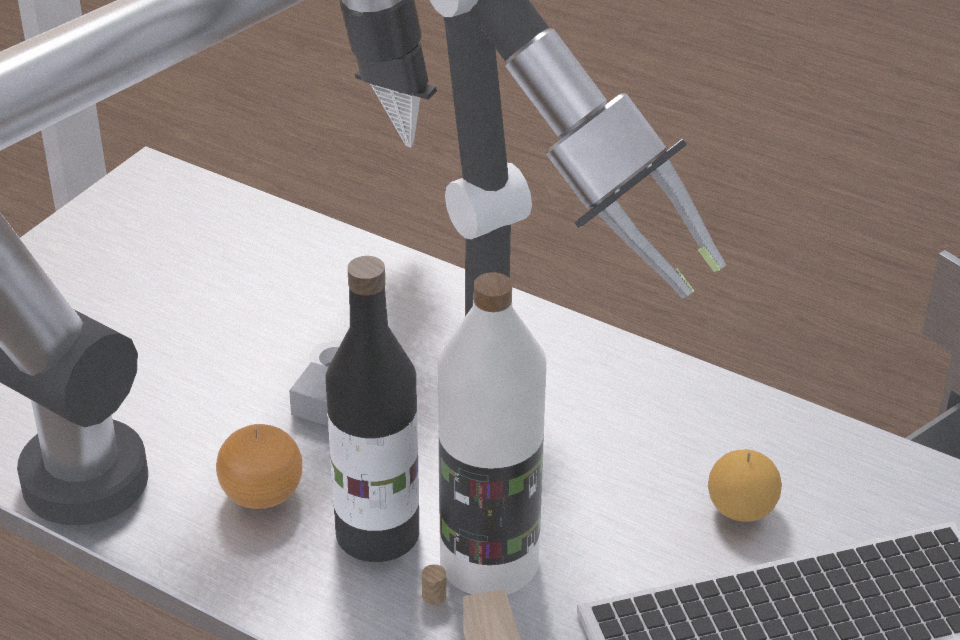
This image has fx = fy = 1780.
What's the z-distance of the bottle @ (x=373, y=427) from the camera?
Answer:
1.48 m
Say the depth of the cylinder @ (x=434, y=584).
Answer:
1.53 m
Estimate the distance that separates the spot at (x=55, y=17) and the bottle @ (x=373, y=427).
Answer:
1.38 m
